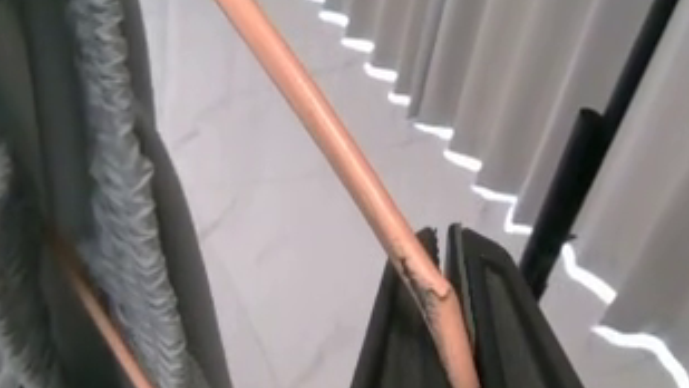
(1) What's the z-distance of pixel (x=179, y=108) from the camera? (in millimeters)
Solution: 2017
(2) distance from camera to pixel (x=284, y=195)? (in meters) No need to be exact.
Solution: 1.79
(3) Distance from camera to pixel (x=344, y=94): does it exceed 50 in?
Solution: yes
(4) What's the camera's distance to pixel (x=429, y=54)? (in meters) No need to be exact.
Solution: 2.10
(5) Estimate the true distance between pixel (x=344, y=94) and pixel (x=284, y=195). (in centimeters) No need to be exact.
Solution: 58
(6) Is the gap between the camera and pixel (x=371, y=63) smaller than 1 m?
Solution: no
